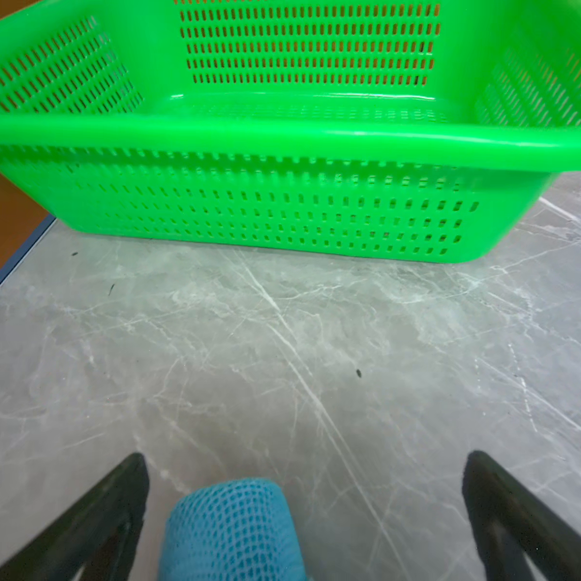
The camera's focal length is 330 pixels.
left or right the green perforated basket at column 257, row 133 ... Left.
up/down move to align with the green perforated basket at column 257, row 133 (tool frame) ... 8.1 cm up.
fingertips to the green perforated basket at column 257, row 133 along approach axis ... 6.4 cm.
